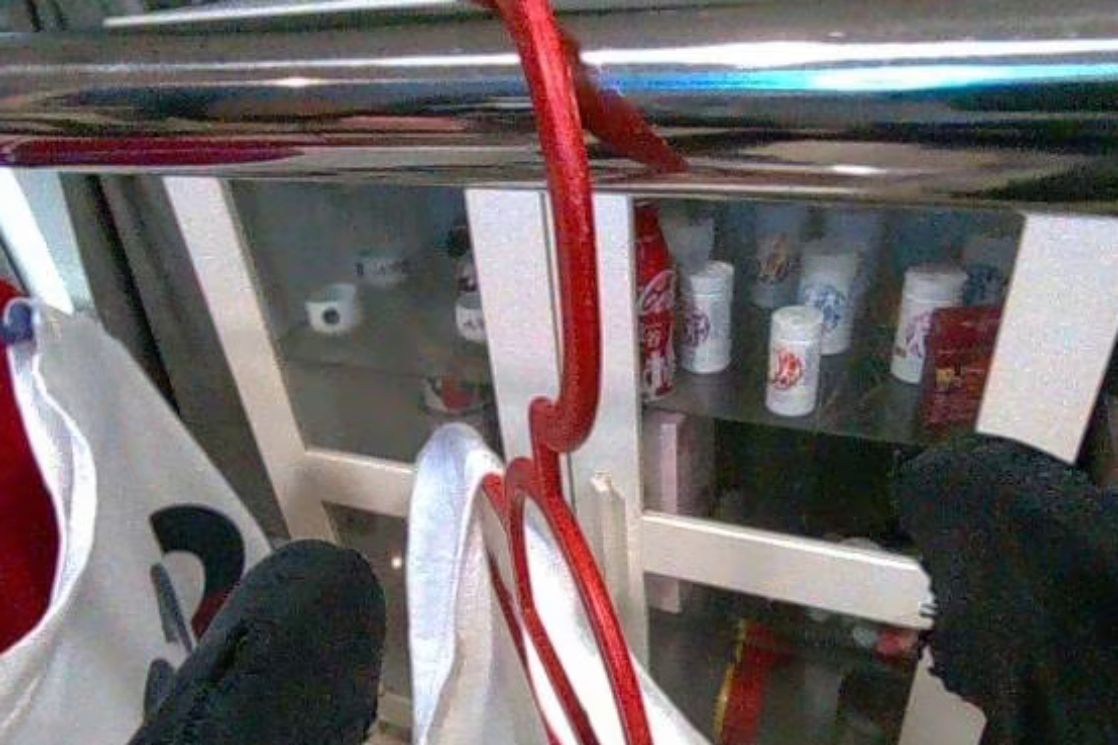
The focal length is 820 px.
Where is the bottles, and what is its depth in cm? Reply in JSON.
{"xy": [804, 336], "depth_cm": 66.8}
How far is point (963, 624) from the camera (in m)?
0.092
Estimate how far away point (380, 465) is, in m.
0.834
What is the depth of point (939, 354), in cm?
62.2
